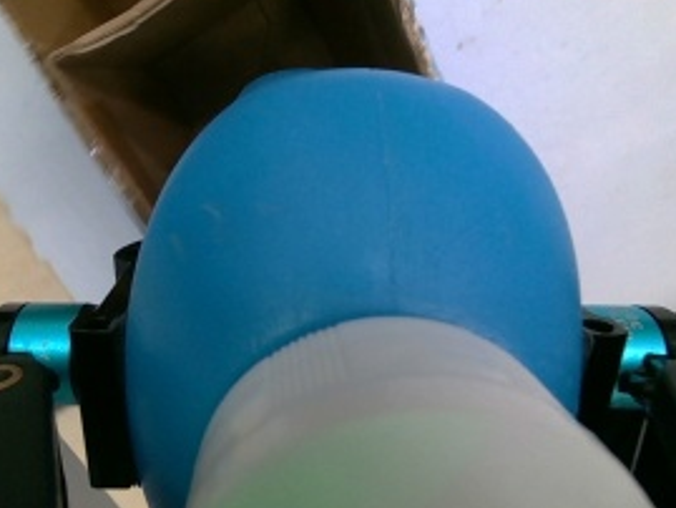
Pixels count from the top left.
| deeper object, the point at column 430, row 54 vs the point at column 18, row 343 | the point at column 430, row 54 |
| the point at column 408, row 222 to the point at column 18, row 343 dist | 71mm |
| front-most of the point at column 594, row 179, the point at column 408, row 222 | the point at column 408, row 222 |
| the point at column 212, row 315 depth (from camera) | 78mm |
